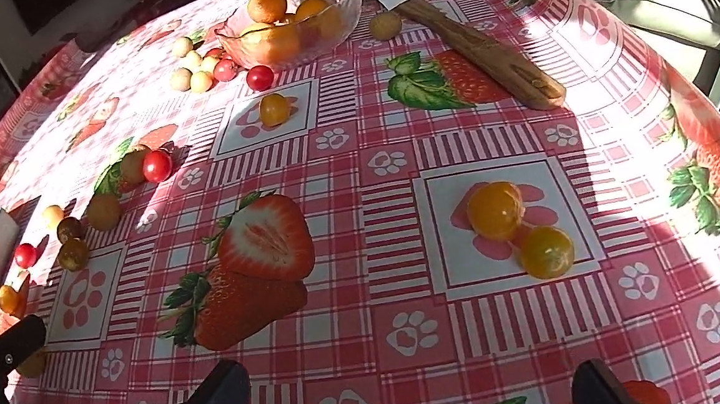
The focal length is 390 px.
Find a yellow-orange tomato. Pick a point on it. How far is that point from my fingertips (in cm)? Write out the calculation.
Where the fingertips would meet: pixel (412, 360), depth ≈ 12.9 cm
Yellow-orange tomato: pixel (493, 207), depth ≈ 14.7 cm
Forward = object depth - fingertip depth = 14.7 - 12.9 = 1.8 cm
Right of the fingertips ≈ 3.2 cm
Down from the fingertips ≈ -5.5 cm
Straight-line distance = sqrt(forward^2 + right^2 + down^2) = sqrt(1.8^2 + 3.2^2 + (-5.5)^2) = 6.6 cm
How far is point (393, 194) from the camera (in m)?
0.182
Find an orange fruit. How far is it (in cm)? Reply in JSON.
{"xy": [268, 4], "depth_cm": 26.4}
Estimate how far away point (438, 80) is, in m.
0.230
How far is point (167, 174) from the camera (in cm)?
21.1
